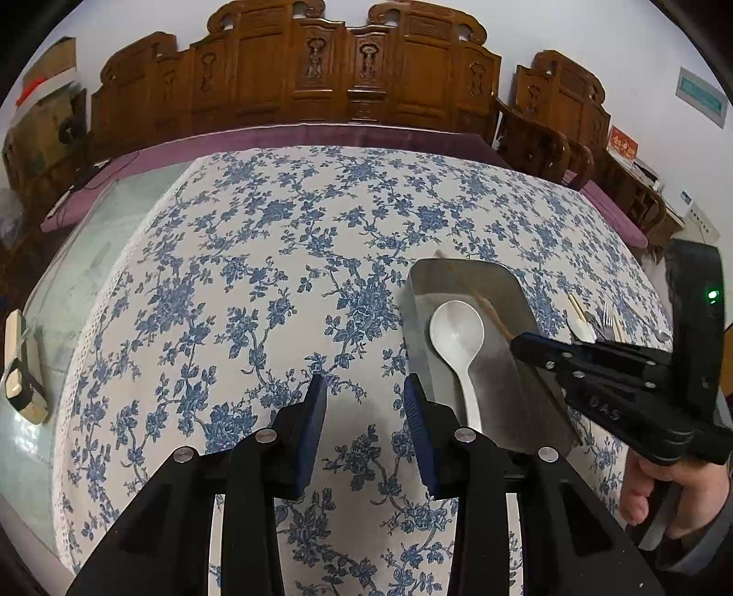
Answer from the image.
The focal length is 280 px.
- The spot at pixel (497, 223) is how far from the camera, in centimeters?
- Estimated at 42.2 centimeters.
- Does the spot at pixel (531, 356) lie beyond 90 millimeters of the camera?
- Yep
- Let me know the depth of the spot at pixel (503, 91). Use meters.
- It's roughly 0.929 meters from the lens.
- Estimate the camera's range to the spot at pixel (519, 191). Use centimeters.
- Estimated at 52.2 centimeters.
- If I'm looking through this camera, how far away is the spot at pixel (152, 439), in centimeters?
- About 18.4 centimeters from the camera.
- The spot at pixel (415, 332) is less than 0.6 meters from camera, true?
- Yep
